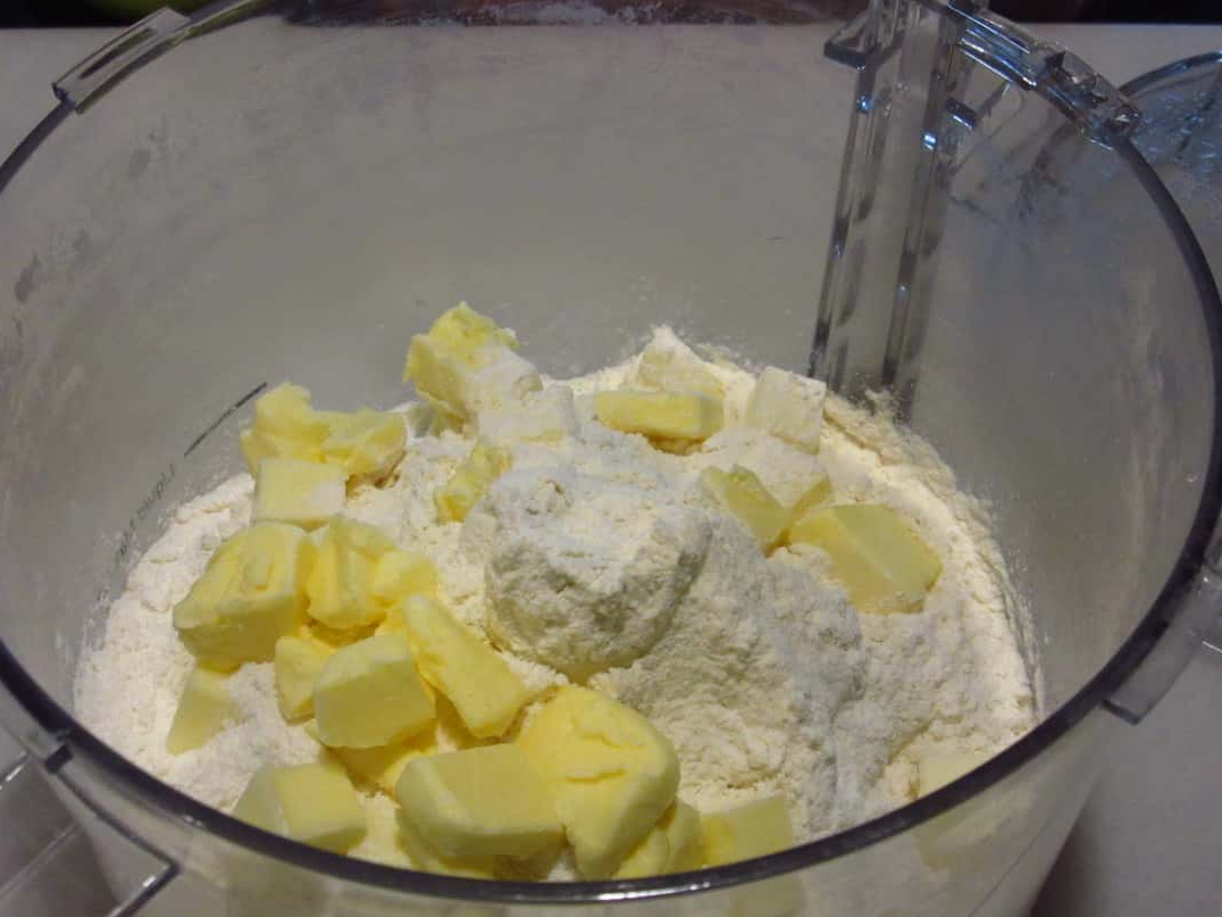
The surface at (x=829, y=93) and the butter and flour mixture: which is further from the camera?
The surface at (x=829, y=93)

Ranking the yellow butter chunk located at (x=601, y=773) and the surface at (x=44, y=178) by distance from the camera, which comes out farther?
The surface at (x=44, y=178)

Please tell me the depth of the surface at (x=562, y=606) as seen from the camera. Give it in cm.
39 centimetres

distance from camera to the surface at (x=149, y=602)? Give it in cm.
45 centimetres

